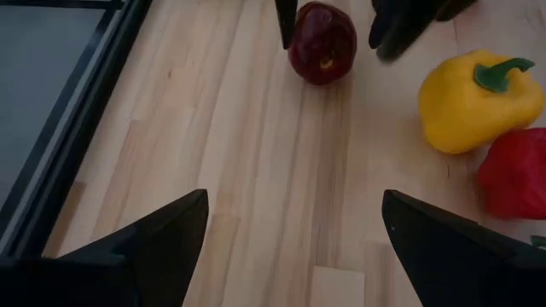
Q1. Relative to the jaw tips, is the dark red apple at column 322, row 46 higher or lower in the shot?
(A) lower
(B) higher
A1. B

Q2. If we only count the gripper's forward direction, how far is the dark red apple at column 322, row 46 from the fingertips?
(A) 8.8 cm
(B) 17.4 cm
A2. B

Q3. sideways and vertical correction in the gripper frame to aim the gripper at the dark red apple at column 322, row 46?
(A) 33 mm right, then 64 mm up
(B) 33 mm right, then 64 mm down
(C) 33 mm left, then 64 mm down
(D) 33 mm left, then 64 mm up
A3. A

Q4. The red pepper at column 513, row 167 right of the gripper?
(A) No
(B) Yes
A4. B

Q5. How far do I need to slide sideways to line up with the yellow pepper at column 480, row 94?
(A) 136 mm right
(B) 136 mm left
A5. A

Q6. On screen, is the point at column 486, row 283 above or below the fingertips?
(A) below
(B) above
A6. A

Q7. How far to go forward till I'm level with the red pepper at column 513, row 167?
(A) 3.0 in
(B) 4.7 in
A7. A

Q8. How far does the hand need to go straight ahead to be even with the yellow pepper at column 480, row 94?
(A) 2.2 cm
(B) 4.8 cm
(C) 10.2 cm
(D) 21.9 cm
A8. C

